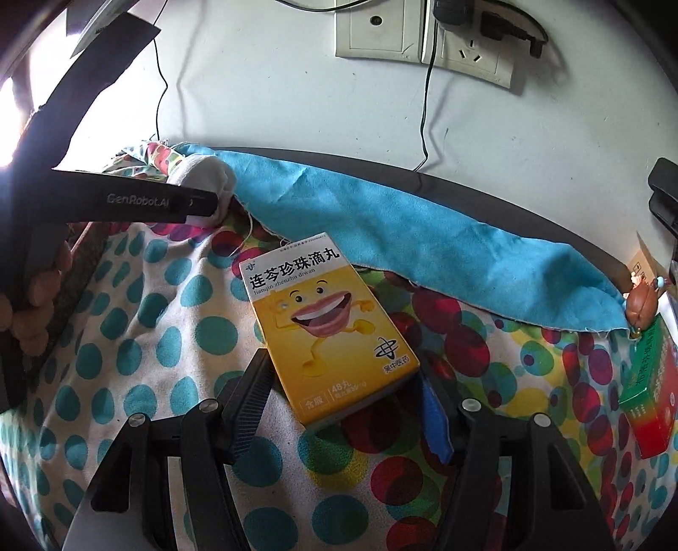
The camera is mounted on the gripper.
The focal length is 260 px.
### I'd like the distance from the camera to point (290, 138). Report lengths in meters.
0.28

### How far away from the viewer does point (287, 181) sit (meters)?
0.22

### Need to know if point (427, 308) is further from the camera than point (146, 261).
nope

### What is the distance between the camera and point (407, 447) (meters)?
0.10

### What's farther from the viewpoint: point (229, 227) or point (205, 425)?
point (229, 227)

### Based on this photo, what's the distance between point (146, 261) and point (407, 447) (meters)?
0.21

